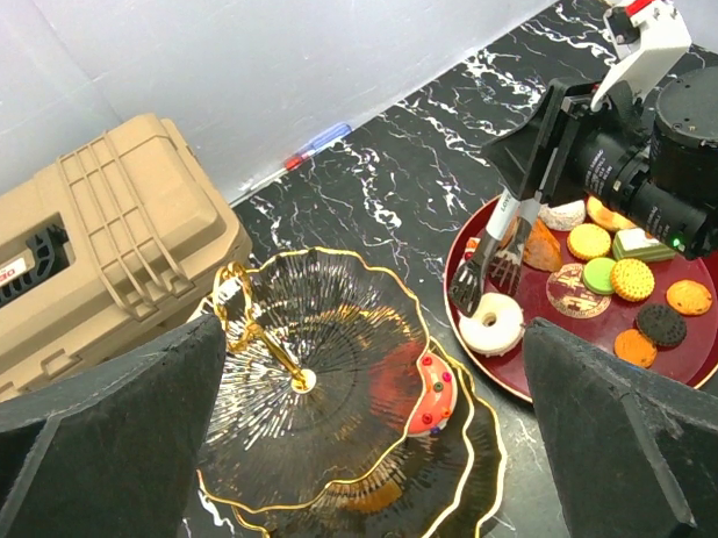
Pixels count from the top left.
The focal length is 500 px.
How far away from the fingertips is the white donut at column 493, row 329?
40.8 centimetres
